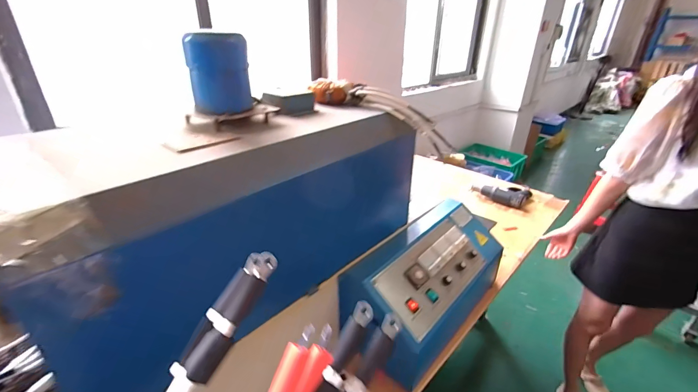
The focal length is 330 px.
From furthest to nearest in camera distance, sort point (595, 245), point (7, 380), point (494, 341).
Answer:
point (494, 341) → point (595, 245) → point (7, 380)

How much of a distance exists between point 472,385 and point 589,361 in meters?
0.531

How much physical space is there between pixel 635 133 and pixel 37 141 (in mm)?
1435

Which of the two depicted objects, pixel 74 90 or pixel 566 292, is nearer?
pixel 74 90

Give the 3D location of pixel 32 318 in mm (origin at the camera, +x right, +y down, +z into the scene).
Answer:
(-320, 124, 331)

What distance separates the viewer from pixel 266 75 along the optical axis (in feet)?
5.729

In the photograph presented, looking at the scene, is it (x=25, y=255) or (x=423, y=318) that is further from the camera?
(x=423, y=318)

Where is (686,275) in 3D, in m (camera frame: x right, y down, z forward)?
(1.102, 0.261, 1.071)

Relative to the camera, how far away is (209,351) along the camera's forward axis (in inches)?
8.50

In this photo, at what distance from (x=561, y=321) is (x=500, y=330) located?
35.8 cm

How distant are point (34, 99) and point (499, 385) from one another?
7.489 ft

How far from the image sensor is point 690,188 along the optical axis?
897 mm

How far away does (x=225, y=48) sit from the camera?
580mm

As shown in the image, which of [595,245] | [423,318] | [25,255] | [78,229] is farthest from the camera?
[595,245]

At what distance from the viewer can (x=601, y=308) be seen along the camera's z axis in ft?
3.828

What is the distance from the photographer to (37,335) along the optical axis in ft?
1.116

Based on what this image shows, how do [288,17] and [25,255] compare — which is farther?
[288,17]

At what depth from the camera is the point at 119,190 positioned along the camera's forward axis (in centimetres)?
38.6

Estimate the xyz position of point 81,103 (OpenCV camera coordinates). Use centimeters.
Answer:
(-121.7, -42.4, 149.3)

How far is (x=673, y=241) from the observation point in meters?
1.029

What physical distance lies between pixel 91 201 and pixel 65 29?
150.1 centimetres

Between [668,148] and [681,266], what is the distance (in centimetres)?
42.3

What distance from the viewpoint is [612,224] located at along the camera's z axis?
1115 millimetres
